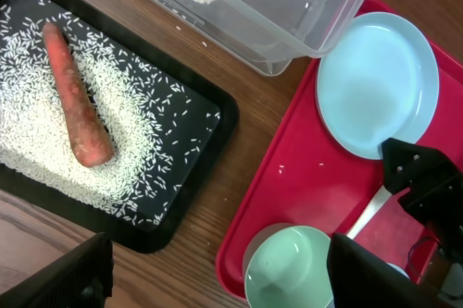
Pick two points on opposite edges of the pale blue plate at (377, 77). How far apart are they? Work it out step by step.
Actual size ~ 18.1 cm
Edges: (338, 141), (421, 34)
Size in the image = sqrt((421 - 338)**2 + (141 - 34)**2) = 135 px
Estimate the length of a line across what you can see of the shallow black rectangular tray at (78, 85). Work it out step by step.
Actual size ~ 19.4 cm
Edges: (17, 195), (115, 21)
Size in the image = sqrt((115 - 17)**2 + (195 - 21)**2) = 200 px
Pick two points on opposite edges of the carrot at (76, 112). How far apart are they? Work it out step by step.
Actual size ~ 12.9 cm
Edges: (44, 42), (100, 163)
Size in the image = sqrt((100 - 44)**2 + (163 - 42)**2) = 133 px
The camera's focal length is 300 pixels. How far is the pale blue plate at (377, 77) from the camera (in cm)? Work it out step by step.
Depth = focal length * actual size / size in the image = 300 * 18.1 / 135 = 40.2 cm
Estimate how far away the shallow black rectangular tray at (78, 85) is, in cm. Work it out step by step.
Depth = focal length * actual size / size in the image = 300 * 19.4 / 200 = 29.1 cm
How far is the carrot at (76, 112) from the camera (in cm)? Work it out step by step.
Depth = focal length * actual size / size in the image = 300 * 12.9 / 133 = 29.1 cm
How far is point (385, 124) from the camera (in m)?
0.405
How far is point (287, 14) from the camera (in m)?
0.359
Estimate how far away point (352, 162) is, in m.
0.399
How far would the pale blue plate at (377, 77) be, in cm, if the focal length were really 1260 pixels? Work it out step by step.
Depth = focal length * actual size / size in the image = 1260 * 18.1 / 135 = 168.9 cm
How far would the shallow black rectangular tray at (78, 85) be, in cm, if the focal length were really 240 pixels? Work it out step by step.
Depth = focal length * actual size / size in the image = 240 * 19.4 / 200 = 23.3 cm
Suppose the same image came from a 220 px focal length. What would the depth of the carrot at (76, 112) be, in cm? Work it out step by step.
Depth = focal length * actual size / size in the image = 220 * 12.9 / 133 = 21.3 cm
